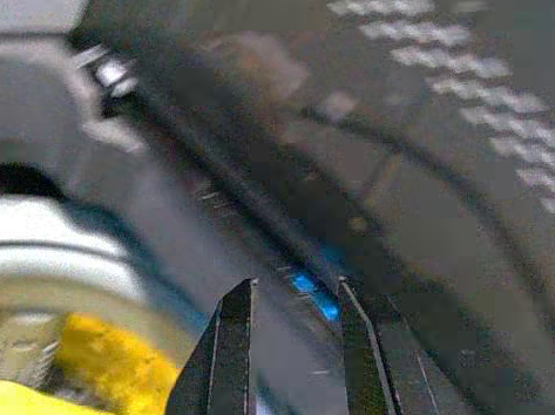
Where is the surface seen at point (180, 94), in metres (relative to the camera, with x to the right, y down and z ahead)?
(-0.060, -0.070, 0.294)

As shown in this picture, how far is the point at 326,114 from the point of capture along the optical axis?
251 mm

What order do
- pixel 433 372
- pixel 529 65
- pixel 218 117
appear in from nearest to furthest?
pixel 433 372
pixel 529 65
pixel 218 117

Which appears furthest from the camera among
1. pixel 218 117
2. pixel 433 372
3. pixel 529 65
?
pixel 218 117

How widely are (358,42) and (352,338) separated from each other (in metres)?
0.174

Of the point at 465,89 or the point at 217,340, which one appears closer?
the point at 217,340

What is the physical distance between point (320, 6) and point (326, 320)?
0.171 metres

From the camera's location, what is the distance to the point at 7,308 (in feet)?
1.138

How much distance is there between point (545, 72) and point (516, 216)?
0.062 metres

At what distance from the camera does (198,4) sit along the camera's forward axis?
0.270 m

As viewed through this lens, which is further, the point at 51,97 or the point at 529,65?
the point at 51,97

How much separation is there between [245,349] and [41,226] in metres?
0.296

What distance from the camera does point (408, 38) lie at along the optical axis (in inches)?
8.56

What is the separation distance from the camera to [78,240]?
0.333 meters

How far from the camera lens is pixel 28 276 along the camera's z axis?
0.331 meters

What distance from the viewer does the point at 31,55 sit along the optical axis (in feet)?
0.962

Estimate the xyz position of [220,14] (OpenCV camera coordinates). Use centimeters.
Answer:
(-3.2, -10.6, 26.6)

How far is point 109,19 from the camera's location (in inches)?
11.84

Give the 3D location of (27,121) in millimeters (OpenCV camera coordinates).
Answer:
(-160, -55, 299)

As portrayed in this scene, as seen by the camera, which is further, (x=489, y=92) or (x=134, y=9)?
(x=134, y=9)

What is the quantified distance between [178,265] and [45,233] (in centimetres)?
10.2

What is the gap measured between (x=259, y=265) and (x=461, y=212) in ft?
0.399

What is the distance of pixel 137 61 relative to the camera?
300 millimetres
